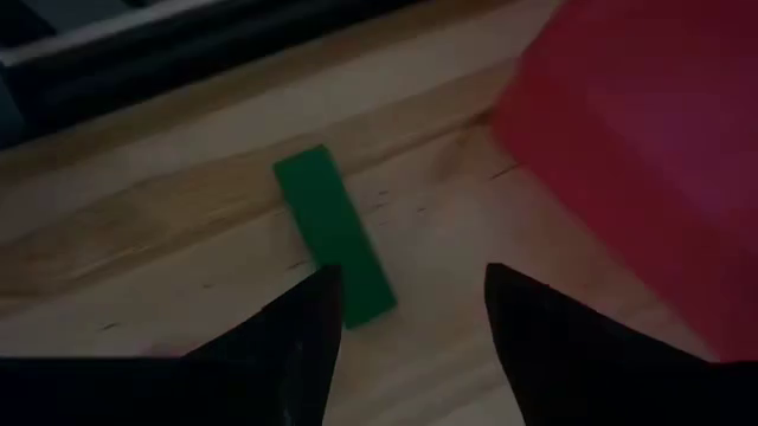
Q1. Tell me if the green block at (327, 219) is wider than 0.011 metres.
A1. Yes

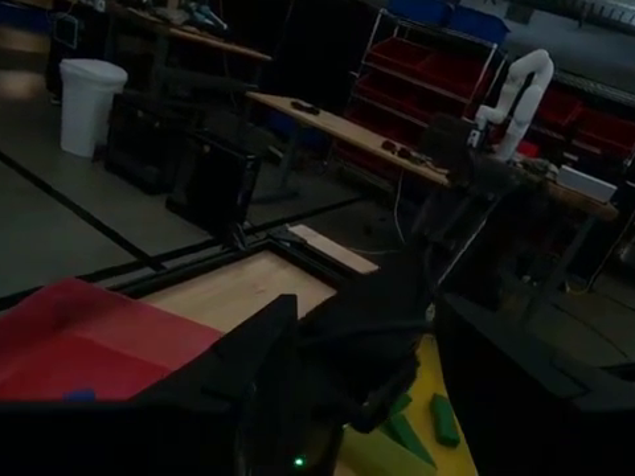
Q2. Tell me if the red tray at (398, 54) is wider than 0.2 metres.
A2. Yes

